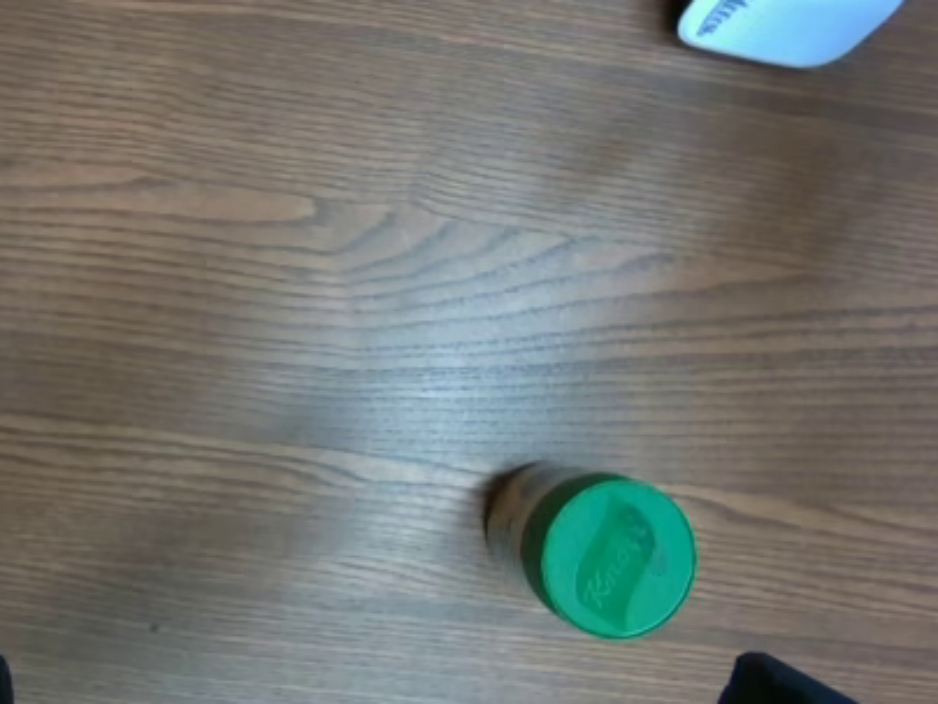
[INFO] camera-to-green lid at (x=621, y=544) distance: 12 in
